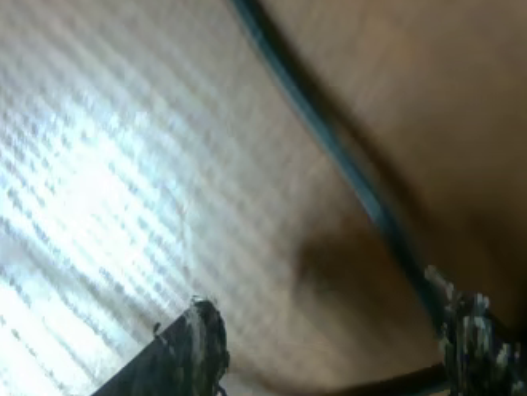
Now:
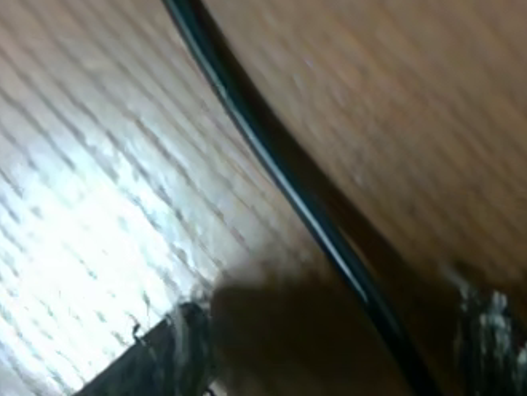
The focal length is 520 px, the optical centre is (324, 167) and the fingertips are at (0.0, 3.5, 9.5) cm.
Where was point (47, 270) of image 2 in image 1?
[95, 188]
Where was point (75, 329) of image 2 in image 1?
[122, 235]
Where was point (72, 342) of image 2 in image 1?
[119, 245]
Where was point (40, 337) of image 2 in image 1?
[92, 243]
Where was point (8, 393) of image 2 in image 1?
[66, 290]
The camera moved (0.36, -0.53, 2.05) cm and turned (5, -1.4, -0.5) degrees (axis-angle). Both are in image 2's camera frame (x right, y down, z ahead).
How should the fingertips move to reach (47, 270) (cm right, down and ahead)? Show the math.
In image 1: (95, 188)
Lens distortion: small
With the camera's turn undone = (95, 188) rotated by (-5, 1.4, 0.5) degrees = (108, 231)
Parallax in x = 108 − 47 = 61 px
Pixels from centre = 108 − 324 = -216 px
Depth = (focal length × move right − pixels from centre × move ahead) / parallax = (520 × 0.36 − (-216) × 2.05) / 61 = (187.2 − (-442.8)) / 61 = 630 / 61 = 10.3 cm
Right of the camera = (x − centre x) × depth / focal length = (47 − 324) × 10.3 / 520 = -5.5 cm
Down from the camera = (y − centre y) × depth / focal length = (270 − 167) × 10.3 / 520 = 2.0 cm
From the fingertips = (right, down, depth) − fingertips = (-5.5, 2.0, 10.3) − (0.0, 3.5, 9.5) = (-5.5, -1.5, 0.8) cm
Between the fingers? no
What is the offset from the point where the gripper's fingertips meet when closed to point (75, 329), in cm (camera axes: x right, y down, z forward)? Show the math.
In image 1: (122, 235)
Lens distortion: small
With the camera's turn undone = (122, 235) rotated by (-5, 1.4, 0.5) degrees = (133, 279)
Parallax in x = 133 − 75 = 58 px
Pixels from centre = 133 − 324 = -191 px
Depth = (focal length × move right − pixels from centre × move ahead) / parallax = (520 × 0.36 − (-191) × 2.05) / 58 = (187.2 − (-391.55)) / 58 = 578.75 / 58 = 10.0 cm
Right of the camera = (x − centre x) × depth / focal length = (75 − 324) × 10.0 / 520 = -4.8 cm
Down from the camera = (y − centre y) × depth / focal length = (329 − 167) × 10.0 / 520 = 3.1 cm
From the fingertips = (right, down, depth) − fingertips = (-4.8, 3.1, 10.0) − (0.0, 3.5, 9.5) = (-4.8, -0.4, 0.5) cm
Between the fingers? maybe
